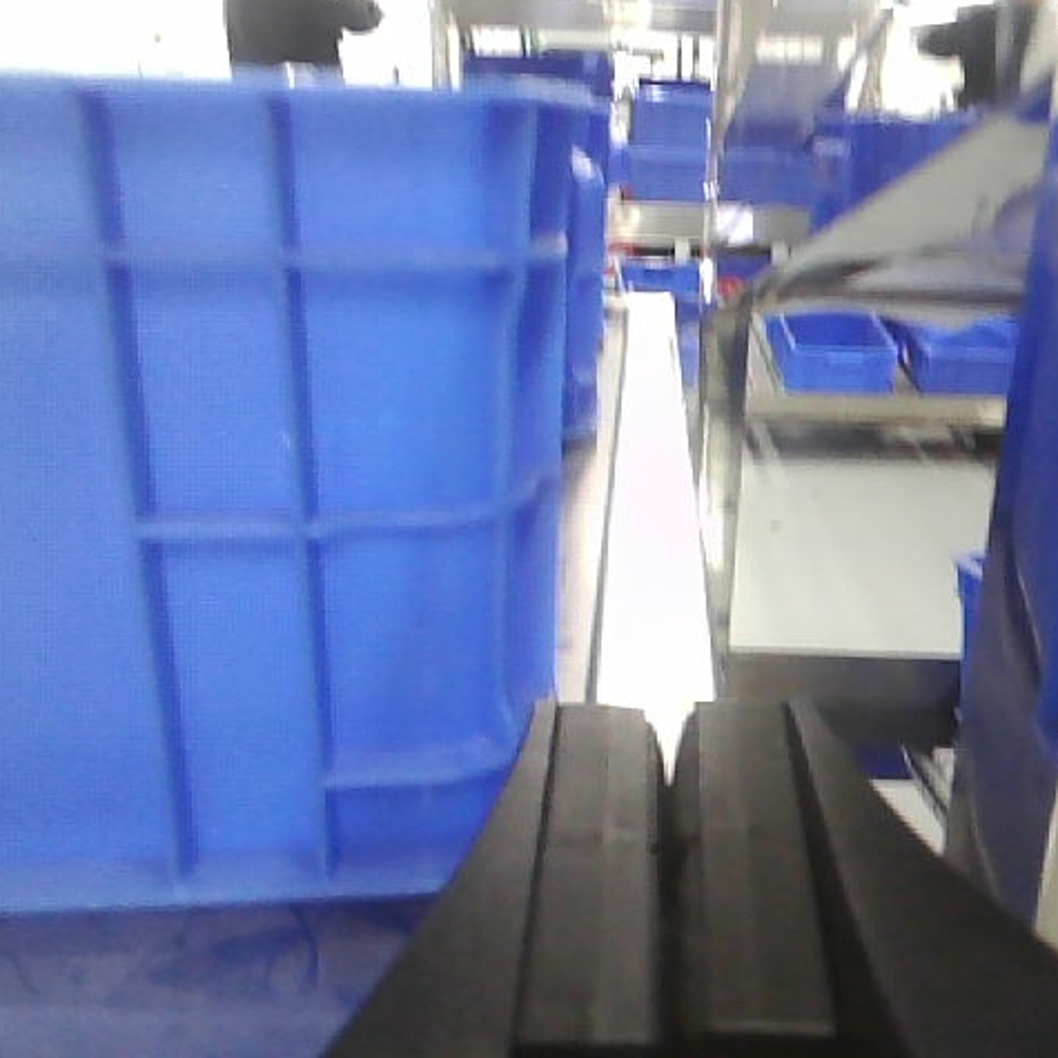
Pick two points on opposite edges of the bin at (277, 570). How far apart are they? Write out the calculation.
True size ≈ 15.4 cm
Opposite edges: (277, 81), (277, 900)
Size in pixels = 900 − 81 = 819 px
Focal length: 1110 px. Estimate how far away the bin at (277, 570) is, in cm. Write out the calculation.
Distance = focal length × true size / size in pixels = 1110 × 15.4 / 819 = 20.9 cm
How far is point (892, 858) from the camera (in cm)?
8.4
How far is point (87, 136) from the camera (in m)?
0.178
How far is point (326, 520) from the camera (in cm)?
20.6
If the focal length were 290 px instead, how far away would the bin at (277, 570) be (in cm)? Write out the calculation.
Distance = focal length × true size / size in pixels = 290 × 15.4 / 819 = 5.5 cm
